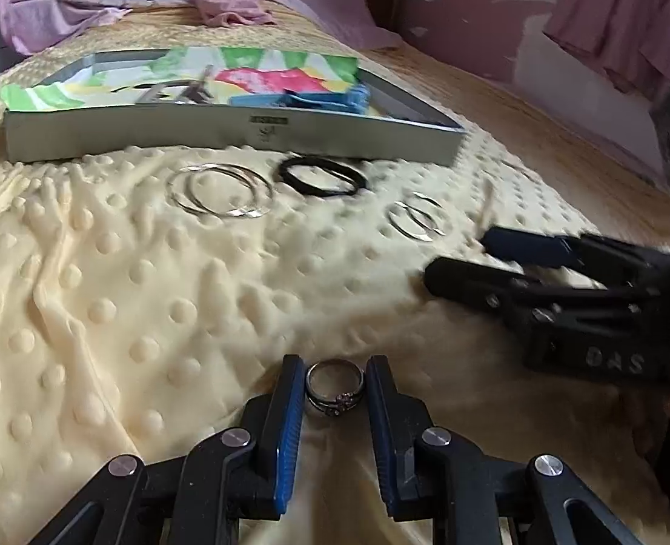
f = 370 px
* **the surface at (50, 384) camera depth:** 9 cm
* **distance between the surface at (50, 384) and the surface at (335, 355):** 10 cm
* **farther one between the surface at (335, 355) and the surface at (476, 451):** the surface at (335, 355)
